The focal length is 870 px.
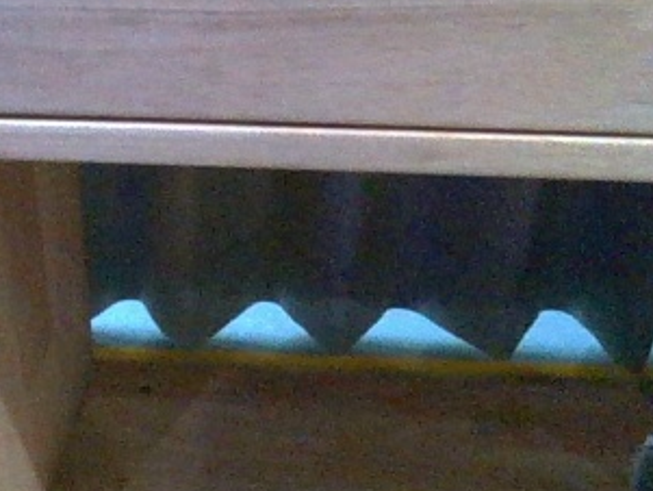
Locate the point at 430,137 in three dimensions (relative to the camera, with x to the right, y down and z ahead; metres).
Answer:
(0.039, -0.041, 0.343)

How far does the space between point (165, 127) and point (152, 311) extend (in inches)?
17.56

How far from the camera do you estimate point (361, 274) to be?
77.9 centimetres

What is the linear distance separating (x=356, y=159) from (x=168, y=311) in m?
0.450

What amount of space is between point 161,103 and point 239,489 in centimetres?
41.9

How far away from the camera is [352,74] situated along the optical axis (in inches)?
13.15

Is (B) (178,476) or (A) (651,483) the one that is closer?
(A) (651,483)

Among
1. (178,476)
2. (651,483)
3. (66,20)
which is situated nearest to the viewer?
(651,483)

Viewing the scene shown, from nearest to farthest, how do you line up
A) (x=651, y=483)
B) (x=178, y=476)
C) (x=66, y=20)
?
(x=651, y=483), (x=66, y=20), (x=178, y=476)

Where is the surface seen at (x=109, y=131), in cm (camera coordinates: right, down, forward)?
(-8.7, -4.6, 33.9)

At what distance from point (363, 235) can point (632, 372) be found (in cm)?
29.7

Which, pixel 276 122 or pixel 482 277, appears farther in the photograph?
pixel 482 277

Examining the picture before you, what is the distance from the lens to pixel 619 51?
1.095 ft

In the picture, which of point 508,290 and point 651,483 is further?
point 508,290

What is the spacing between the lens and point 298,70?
33.2 centimetres

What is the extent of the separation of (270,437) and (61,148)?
0.451 m

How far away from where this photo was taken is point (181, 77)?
0.332 m

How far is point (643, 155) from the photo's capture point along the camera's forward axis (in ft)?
1.149

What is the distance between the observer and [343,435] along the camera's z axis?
0.757 m

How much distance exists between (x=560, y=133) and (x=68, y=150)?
0.641ft

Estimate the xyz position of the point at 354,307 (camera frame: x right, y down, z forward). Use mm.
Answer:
(23, 55, 780)

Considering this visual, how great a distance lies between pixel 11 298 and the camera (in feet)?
1.648

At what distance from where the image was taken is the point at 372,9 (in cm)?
32.1
